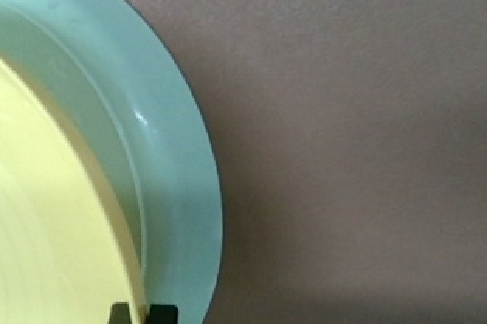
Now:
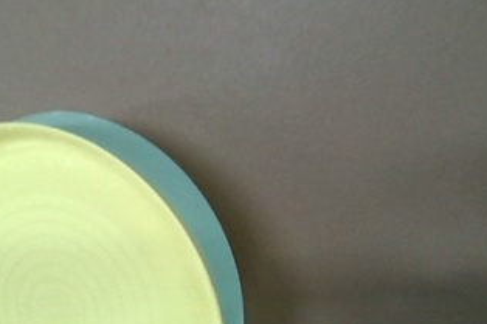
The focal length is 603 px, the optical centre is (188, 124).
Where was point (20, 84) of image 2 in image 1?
out of view
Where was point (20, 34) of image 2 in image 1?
out of view
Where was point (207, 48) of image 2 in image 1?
out of view
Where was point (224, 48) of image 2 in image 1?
out of view
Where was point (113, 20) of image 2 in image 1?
out of view
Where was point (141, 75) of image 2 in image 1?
out of view
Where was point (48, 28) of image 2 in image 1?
out of view
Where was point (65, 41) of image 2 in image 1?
out of view
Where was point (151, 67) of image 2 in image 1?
out of view
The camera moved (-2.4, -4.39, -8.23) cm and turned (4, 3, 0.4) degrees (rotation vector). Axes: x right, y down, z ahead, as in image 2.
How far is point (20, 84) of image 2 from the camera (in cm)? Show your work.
Match in image 1: out of view, so can't triangulate
Estimated depth ~ 31.3 cm
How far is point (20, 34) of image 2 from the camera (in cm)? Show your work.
Match in image 1: out of view, so can't triangulate
Estimated depth ~ 30.9 cm
